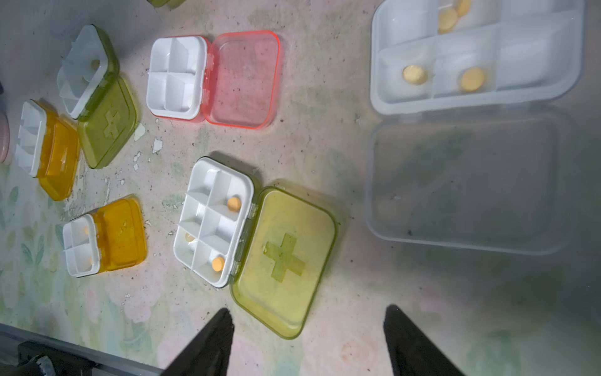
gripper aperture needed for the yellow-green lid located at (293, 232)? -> About 6.8 centimeters.
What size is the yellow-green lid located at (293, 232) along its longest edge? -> About 10.4 centimeters.
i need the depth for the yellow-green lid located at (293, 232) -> About 16.9 centimeters.
